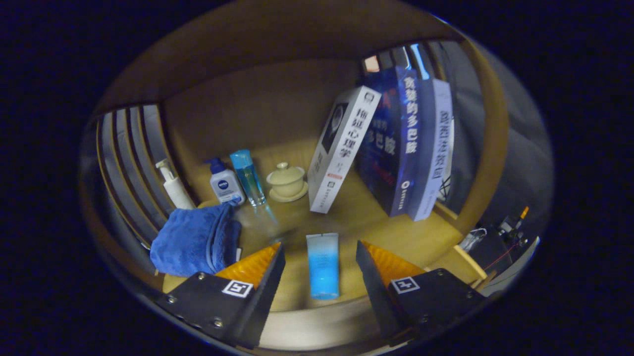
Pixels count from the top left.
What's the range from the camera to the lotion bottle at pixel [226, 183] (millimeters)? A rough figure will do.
308 mm
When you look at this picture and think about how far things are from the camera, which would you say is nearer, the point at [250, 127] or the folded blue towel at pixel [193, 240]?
the folded blue towel at pixel [193, 240]
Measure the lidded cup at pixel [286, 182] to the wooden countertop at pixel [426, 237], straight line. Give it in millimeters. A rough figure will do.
273 mm
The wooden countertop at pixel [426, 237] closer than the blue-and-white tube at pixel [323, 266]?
nope
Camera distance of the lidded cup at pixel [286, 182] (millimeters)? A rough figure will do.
310 mm
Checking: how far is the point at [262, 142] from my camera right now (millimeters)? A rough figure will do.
358 mm
